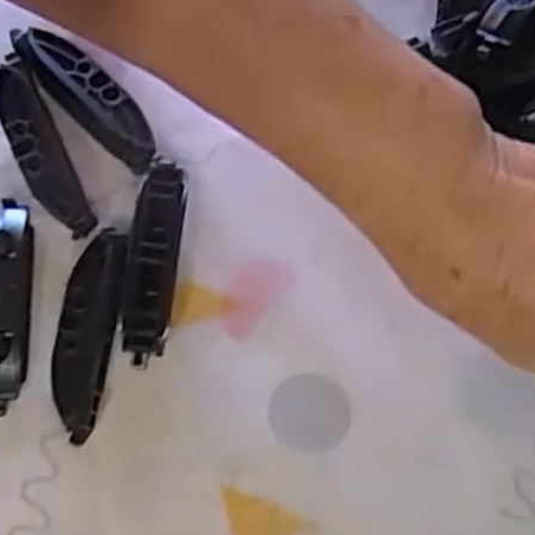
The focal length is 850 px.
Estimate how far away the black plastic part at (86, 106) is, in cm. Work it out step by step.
Edges: (13, 29), (149, 165)
Physical size ≈ 7.9 cm
Size in the image = √((149 - 13)² + (165 - 29)²) = 192 px
Depth = focal length · physical size / size in the image = 850 · 7.9 / 192 = 35.0 cm
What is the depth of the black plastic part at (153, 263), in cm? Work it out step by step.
Edges: (165, 162), (136, 366)
Physical size ≈ 8.0 cm
Size in the image = √((165 - 136)² + (366 - 162)²) = 206 px
Depth = focal length · physical size / size in the image = 850 · 8.0 / 206 = 33.0 cm
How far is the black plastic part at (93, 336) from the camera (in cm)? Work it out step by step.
Edges: (114, 228), (73, 444)
Physical size ≈ 8.4 cm
Size in the image = √((114 - 73)² + (444 - 228)²) = 220 px
Depth = focal length · physical size / size in the image = 850 · 8.4 / 220 = 32.5 cm
